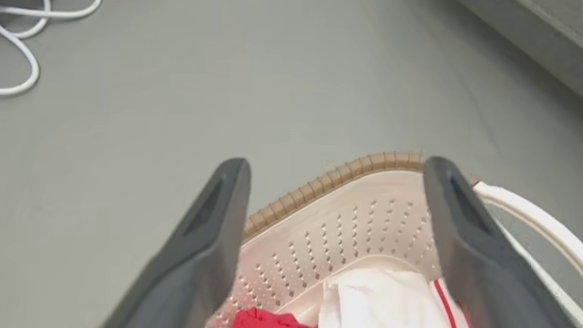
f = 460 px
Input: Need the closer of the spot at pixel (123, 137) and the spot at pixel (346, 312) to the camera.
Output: spot at pixel (346, 312)
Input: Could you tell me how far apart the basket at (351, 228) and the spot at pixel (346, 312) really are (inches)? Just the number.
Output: 2.2
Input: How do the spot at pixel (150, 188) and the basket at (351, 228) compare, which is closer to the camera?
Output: basket at (351, 228)
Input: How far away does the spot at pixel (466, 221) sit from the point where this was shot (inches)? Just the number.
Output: 3.0
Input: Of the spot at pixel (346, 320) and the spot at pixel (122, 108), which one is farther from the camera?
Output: spot at pixel (122, 108)
